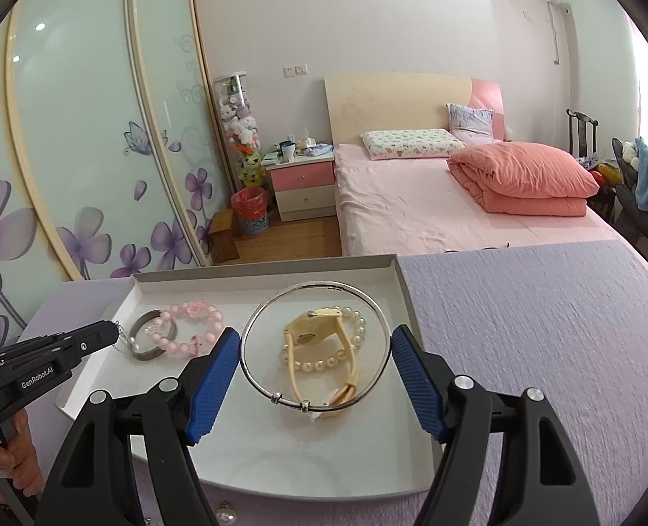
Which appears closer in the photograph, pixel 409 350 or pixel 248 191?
pixel 409 350

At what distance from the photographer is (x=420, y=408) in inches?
2.89

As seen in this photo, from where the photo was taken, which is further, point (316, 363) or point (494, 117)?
point (494, 117)

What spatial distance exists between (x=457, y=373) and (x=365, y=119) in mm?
1967

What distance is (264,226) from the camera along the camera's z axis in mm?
1889

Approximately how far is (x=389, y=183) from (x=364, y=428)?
48.35 inches

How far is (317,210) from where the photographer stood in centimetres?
191.5

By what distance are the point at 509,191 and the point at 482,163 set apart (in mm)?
181

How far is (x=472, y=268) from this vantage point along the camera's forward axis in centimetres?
27.0

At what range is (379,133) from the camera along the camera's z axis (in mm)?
1684

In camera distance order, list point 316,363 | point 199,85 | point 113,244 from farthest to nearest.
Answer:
1. point 199,85
2. point 113,244
3. point 316,363

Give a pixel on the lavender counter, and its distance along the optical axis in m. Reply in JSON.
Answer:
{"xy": [533, 327], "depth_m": 0.190}

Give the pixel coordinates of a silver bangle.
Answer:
[248,327]

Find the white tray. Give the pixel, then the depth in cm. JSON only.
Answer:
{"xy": [408, 293], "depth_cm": 21.0}

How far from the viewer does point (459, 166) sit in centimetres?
121.1

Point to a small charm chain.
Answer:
[123, 338]

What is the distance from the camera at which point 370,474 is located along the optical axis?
0.416ft

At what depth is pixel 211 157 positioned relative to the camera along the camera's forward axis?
1.748m

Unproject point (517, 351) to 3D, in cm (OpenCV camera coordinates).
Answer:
(16.9, 7.7, 17.7)

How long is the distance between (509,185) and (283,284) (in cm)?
99.3

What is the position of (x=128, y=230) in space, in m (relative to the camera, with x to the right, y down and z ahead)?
(-0.865, -0.143, 0.939)
